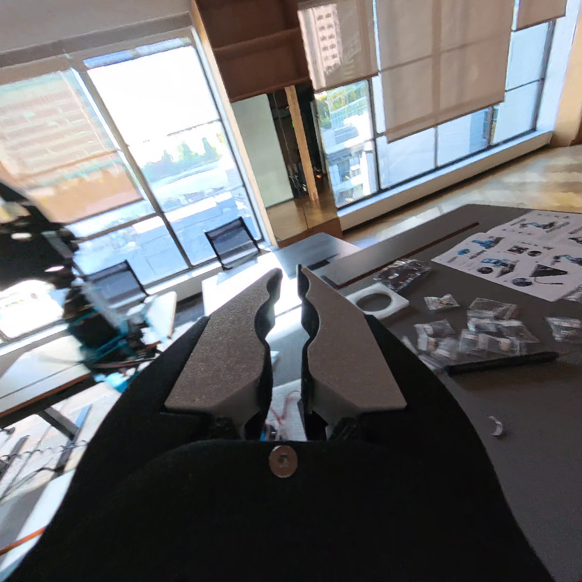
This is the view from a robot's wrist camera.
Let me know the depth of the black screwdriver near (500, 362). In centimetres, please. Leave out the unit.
39.2

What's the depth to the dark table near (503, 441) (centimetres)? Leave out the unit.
31.6

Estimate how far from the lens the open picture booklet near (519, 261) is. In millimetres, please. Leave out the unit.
591

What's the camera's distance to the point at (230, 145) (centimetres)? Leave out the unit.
319.3

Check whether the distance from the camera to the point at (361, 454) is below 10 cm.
yep

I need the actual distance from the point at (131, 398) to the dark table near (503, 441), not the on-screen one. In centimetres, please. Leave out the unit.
43.8

